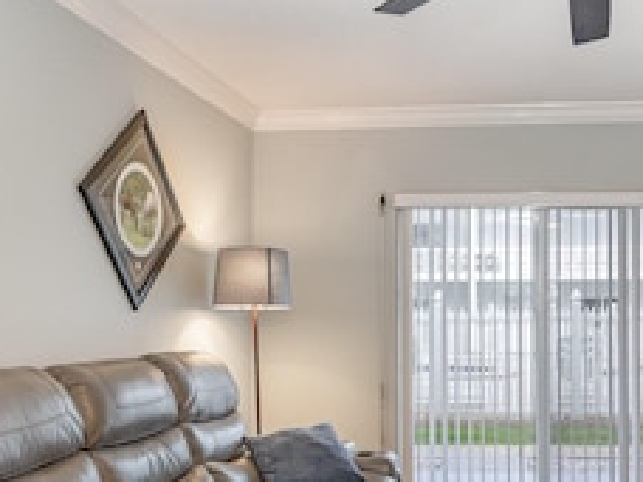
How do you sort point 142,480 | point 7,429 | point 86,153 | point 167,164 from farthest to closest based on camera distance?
1. point 167,164
2. point 86,153
3. point 142,480
4. point 7,429

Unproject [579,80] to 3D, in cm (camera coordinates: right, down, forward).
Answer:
(146, -90, 434)

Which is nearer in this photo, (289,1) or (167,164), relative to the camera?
(289,1)

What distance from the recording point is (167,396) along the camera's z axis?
11.1 feet

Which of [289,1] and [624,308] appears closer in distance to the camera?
[289,1]

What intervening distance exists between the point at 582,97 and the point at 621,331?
1.49m

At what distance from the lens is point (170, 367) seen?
3562 mm

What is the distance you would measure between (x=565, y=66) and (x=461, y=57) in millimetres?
569

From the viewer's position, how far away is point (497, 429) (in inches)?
196

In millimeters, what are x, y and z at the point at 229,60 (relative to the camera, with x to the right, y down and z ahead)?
(-419, -907, 4315)

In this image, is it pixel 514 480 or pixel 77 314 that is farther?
pixel 514 480

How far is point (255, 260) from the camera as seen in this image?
4.38 m

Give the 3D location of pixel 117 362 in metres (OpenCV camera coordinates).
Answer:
(-0.75, 0.48, 3.25)

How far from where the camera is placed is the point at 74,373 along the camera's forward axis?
9.79ft

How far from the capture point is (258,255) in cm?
439

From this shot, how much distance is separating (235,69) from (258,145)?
3.28 ft

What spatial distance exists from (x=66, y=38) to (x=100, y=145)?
1.45ft

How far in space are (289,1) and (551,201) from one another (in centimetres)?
223

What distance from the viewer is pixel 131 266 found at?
12.4 ft

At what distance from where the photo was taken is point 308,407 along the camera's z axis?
518 centimetres

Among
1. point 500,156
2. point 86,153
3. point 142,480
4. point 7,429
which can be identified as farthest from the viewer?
point 500,156

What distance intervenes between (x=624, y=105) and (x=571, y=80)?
2.06 ft

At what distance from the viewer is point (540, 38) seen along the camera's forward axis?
3.71m
